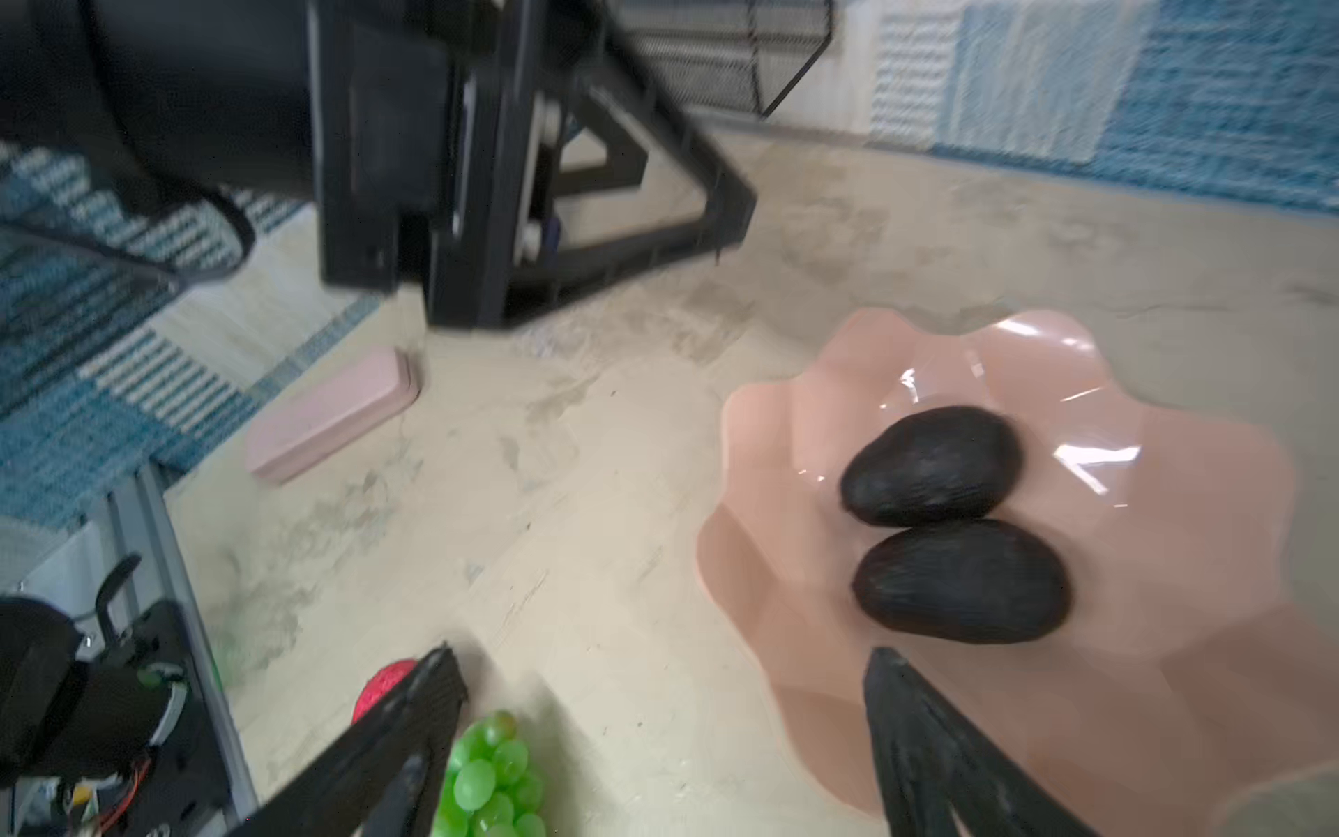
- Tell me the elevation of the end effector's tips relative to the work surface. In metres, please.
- 0.196 metres
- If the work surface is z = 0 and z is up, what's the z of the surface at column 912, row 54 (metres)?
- 0.064 metres
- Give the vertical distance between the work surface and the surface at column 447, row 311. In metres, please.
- 0.245 metres
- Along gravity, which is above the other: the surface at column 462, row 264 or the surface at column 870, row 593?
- The surface at column 462, row 264
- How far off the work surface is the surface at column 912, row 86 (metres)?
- 0.039 metres
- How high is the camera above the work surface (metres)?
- 0.298 metres
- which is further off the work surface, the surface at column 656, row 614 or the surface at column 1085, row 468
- The surface at column 1085, row 468
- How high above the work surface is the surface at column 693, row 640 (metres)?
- 0.000 metres
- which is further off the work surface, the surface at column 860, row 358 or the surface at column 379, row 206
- The surface at column 379, row 206
